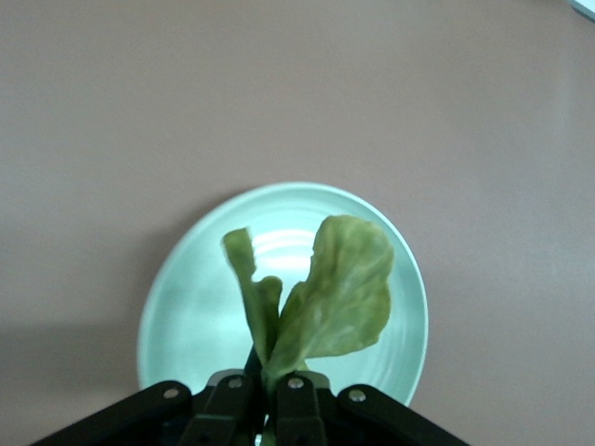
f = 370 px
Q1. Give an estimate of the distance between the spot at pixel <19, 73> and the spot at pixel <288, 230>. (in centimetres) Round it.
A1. About 18 cm, straight-line.

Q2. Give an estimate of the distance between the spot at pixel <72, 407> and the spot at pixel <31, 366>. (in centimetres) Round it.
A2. About 3 cm, straight-line.

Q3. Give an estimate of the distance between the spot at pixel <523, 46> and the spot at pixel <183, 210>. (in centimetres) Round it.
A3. About 37 cm, straight-line.

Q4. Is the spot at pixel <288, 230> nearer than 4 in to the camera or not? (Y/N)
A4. N.

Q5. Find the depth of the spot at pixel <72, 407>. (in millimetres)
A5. 211 mm.

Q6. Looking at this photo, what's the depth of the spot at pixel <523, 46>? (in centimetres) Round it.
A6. I'd say 37 cm.

